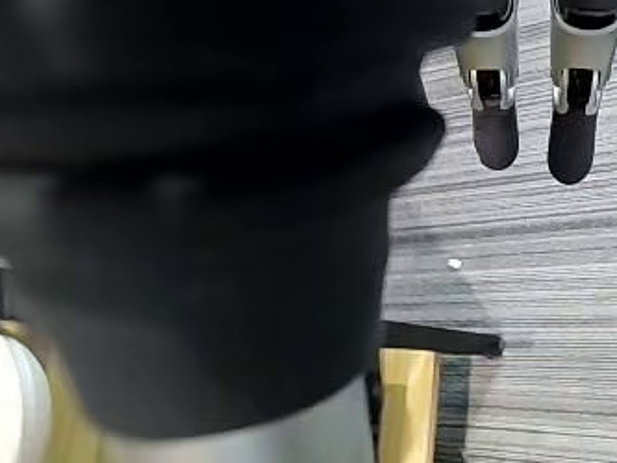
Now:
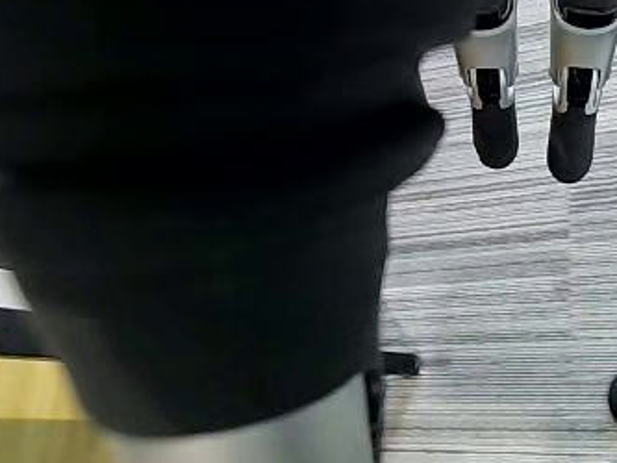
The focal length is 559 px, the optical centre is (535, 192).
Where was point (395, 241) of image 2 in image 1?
[477, 225]
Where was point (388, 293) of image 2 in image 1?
[471, 276]
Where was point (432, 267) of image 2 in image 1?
[514, 251]
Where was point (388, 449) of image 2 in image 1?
[472, 426]
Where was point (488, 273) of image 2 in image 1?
[569, 256]
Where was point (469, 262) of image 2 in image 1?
[550, 245]
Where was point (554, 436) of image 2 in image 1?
out of view
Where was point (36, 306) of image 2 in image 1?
on the gripper
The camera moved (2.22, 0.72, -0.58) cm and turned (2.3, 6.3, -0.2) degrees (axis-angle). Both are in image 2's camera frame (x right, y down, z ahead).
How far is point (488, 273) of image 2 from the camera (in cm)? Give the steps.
Same point in image 1: (569, 256)
Lens distortion: small
Corrected for the turn = (569, 256) rotated by (-2.3, -6.3, 0.2) degrees = (507, 279)
Parallax in x = 507 − 488 = 19 px
Pixels from centre = 507 − 535 = -28 px
Depth = (focal length × move right − pixels from centre × move ahead) ÷ parallax = (559 × 2.22 − (-28) × (-0.58)) ÷ 19 = (1240.98 − 16.24) ÷ 19 = 1224.74 ÷ 19 = 64.5 cm
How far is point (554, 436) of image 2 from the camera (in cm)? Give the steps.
Same point in image 1: out of view, so can't triangulate
Estimated depth ≈ 57.2 cm
